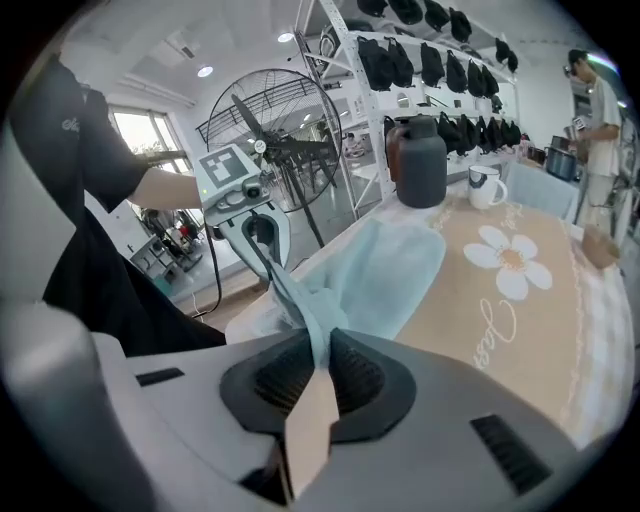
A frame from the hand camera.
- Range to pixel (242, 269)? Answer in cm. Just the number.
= 154.6
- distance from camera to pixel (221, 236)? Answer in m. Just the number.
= 0.195
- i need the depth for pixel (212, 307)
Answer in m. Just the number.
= 1.309
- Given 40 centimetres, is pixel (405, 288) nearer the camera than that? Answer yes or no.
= yes
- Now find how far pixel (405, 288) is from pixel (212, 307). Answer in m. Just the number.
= 1.754
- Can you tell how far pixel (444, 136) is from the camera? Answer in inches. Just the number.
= 22.3
